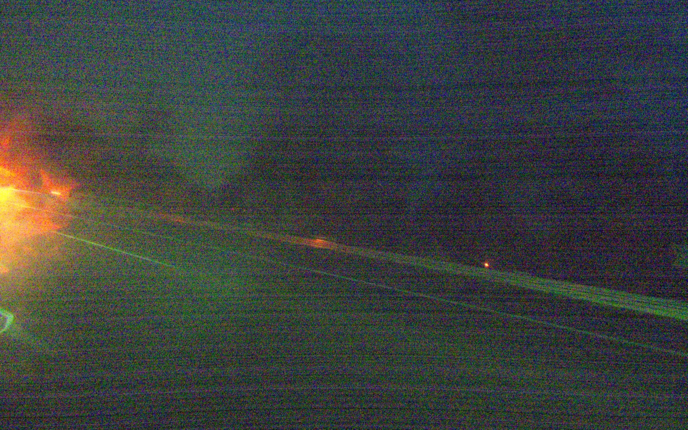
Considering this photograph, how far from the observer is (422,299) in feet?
29.2

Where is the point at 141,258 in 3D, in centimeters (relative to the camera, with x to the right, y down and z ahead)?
(-513, 82, 891)

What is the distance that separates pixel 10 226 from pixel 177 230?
9.18m

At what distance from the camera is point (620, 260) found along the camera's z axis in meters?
34.4

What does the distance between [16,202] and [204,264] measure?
640 cm

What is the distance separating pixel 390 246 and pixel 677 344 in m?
8.19

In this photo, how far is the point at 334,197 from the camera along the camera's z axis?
29.6 meters

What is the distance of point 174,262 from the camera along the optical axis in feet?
28.7

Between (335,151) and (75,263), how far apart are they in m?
18.4

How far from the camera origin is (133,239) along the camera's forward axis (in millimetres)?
12451

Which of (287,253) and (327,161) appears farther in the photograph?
(327,161)

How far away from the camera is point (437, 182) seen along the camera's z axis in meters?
21.4

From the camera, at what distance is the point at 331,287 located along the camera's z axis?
27.5ft

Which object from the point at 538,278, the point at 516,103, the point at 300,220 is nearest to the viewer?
the point at 516,103

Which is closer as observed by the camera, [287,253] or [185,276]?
[185,276]

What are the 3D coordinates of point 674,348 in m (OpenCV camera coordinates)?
(6.19, 2.25, 6.66)

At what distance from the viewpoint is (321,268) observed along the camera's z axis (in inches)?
437

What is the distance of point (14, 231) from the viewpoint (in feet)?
33.2

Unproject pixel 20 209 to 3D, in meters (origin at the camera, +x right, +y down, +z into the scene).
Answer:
(-9.52, -0.42, 10.35)

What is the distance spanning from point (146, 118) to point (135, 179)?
7856mm

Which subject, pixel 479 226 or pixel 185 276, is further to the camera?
pixel 479 226

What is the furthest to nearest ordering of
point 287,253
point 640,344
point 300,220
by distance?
1. point 300,220
2. point 287,253
3. point 640,344

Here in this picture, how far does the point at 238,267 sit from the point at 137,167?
4494cm
